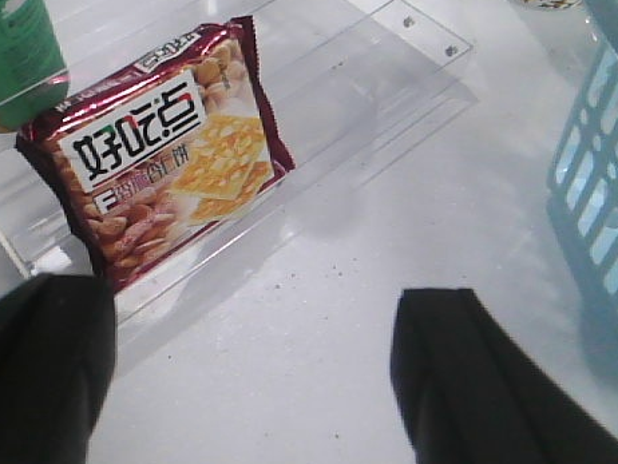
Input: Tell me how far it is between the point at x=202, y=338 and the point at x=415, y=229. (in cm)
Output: 15.7
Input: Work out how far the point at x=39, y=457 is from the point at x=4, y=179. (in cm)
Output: 42.7
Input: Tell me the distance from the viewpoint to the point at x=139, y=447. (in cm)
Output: 36.5
